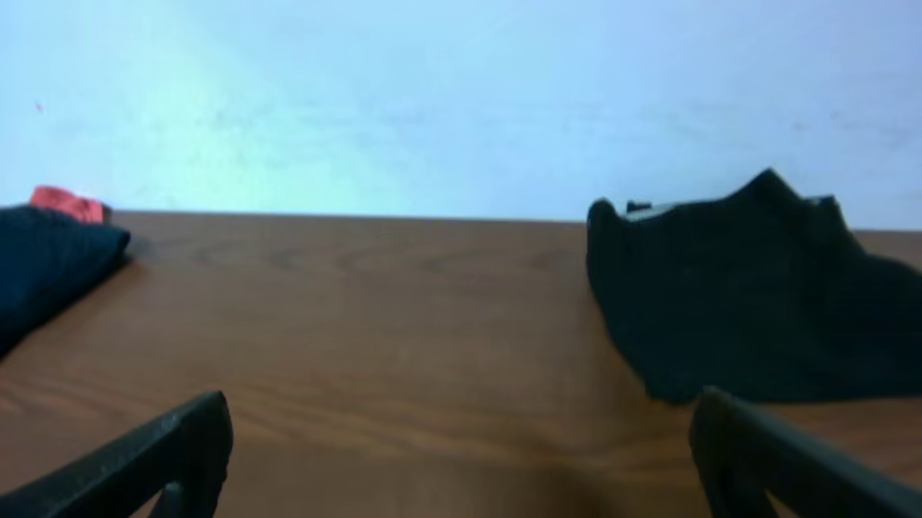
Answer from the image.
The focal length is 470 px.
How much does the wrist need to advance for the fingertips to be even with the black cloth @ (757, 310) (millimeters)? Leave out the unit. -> 296
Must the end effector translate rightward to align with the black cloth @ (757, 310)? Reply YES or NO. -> YES.
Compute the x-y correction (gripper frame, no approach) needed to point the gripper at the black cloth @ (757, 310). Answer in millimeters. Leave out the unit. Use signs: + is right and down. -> [272, 149]
